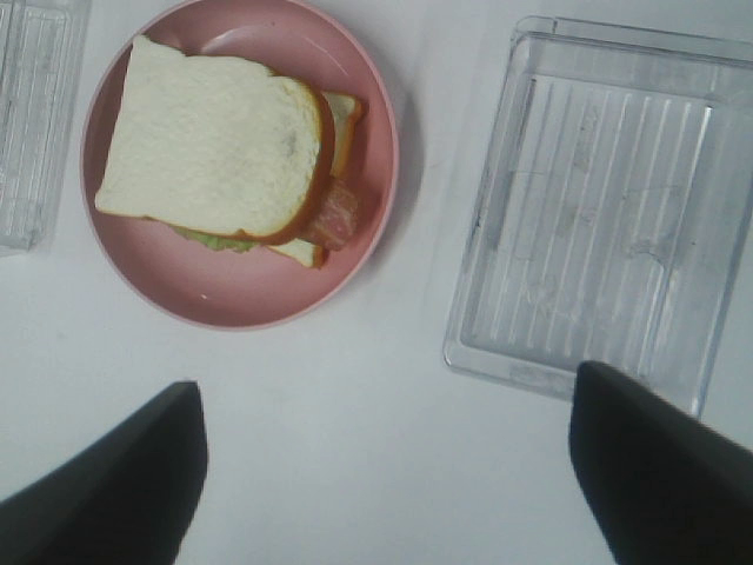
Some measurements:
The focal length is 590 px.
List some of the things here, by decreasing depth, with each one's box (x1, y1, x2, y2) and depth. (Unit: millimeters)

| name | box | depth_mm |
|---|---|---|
| clear plastic tray | [0, 0, 89, 254] | 411 |
| pink plate | [81, 0, 398, 327] | 385 |
| clear plastic tray | [445, 18, 753, 414] | 346 |
| sandwich | [95, 35, 362, 267] | 326 |

